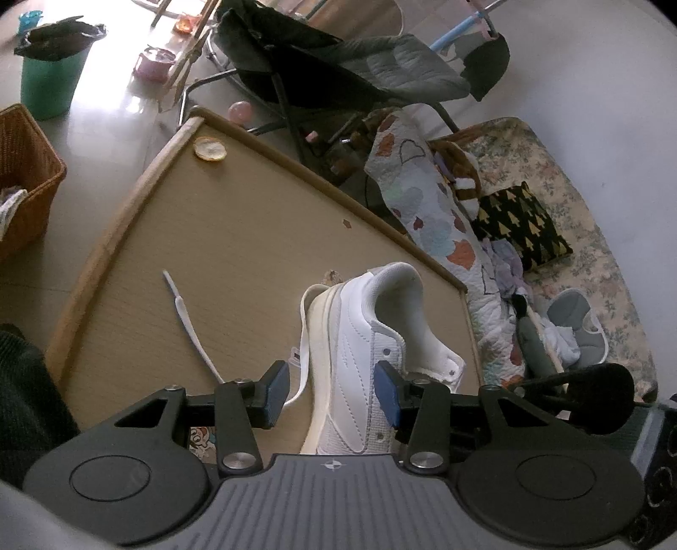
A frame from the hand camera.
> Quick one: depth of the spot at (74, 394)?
about 0.120 meters
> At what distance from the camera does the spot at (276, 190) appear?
about 0.312 meters
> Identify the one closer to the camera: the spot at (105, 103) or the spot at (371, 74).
the spot at (105, 103)
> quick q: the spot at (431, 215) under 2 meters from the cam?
yes
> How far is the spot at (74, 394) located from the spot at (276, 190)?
about 0.261 meters
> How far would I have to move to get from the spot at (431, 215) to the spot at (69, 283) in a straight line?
about 1.027 meters
